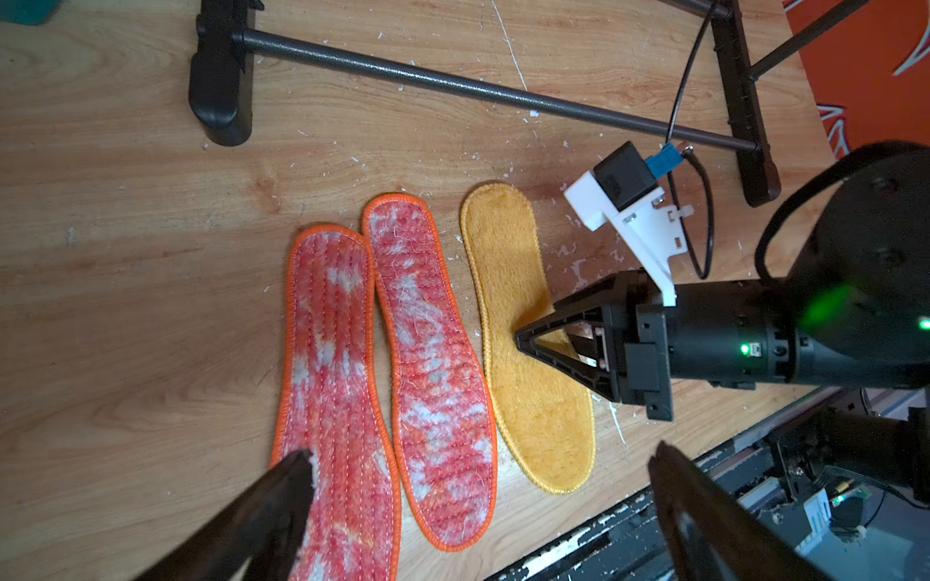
Width-wise, the red insoles comes in at 6.6 cm.
